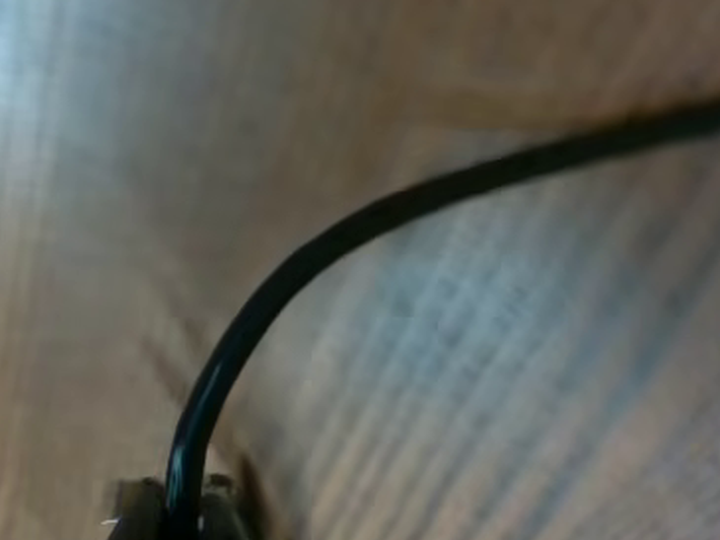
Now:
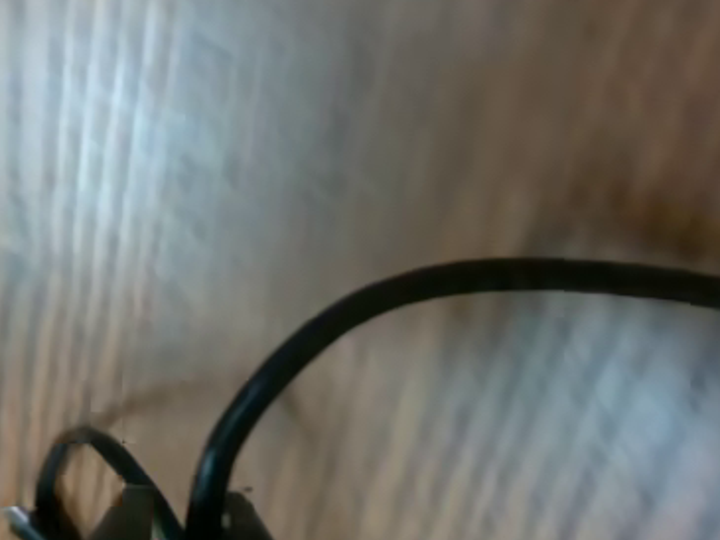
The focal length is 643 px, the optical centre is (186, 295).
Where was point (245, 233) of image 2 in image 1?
[143, 232]
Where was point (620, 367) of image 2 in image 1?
[494, 373]
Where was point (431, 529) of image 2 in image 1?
[313, 503]
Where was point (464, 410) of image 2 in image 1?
[353, 406]
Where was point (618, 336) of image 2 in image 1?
[496, 347]
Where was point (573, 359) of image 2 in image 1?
[454, 365]
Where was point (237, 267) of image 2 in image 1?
[134, 265]
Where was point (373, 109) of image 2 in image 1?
[288, 119]
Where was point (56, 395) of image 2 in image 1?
out of view
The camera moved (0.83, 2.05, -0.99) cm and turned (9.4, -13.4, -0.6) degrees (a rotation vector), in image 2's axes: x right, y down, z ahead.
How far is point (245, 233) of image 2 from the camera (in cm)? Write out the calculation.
Match in image 1: (143, 232)
Lens distortion: small
Without the rotation = (143, 232) rotated by (-9.4, 13.4, 0.6) degrees = (295, 338)
Parallax in y = 338 − 233 = 105 px
Pixels from centre = 338 − 295 = 43 px
Depth = (focal length × move down − pixels from centre × move ahead) ÷ parallax = (643 × 2.05 − 43 × (-0.99)) ÷ 105 = (1318.15 − (-42.57)) ÷ 105 = 1360.72 ÷ 105 = 13.0 cm
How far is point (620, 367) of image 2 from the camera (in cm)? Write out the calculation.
Match in image 1: (494, 373)
Lens distortion: small
Without the rotation = (494, 373) rotated by (-9.4, 13.4, 0.6) degrees = (723, 511)
Parallax in y = 511 − 367 = 144 px
Pixels from centre = 511 − 295 = 216 px
Depth = (focal length × move down − pixels from centre × move ahead) ÷ parallax = (643 × 2.05 − 216 × (-0.99)) ÷ 144 = (1318.15 − (-213.84)) ÷ 144 = 1531.99 ÷ 144 = 10.6 cm
